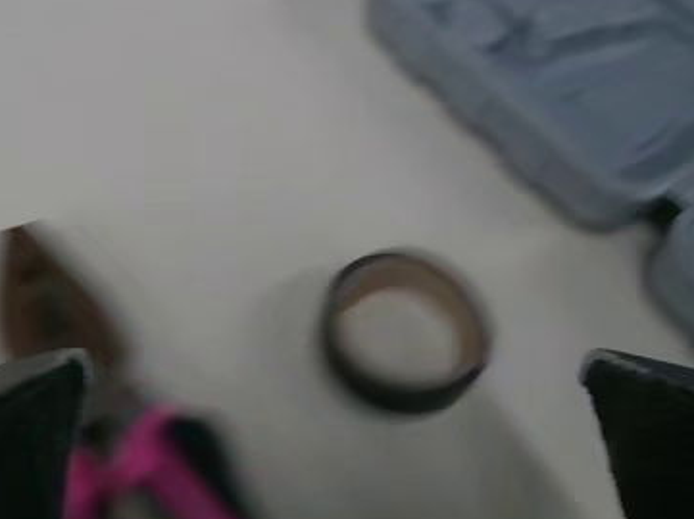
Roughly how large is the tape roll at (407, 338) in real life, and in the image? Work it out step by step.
True span ≈ 4.3 cm
Edge pixels: (341, 272), (462, 393)
Span in pixels = sqrt((462 - 341)^2 + (393 - 272)^2) = 171 px
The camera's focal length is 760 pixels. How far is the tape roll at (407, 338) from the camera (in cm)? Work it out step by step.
Depth = focal length * true span / span in pixels = 760 * 4.3 / 171 = 19.1 cm
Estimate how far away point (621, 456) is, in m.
0.093
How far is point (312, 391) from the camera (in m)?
0.179
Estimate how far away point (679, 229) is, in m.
0.206
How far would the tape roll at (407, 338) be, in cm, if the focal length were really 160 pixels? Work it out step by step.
Depth = focal length * true span / span in pixels = 160 * 4.3 / 171 = 4.0 cm
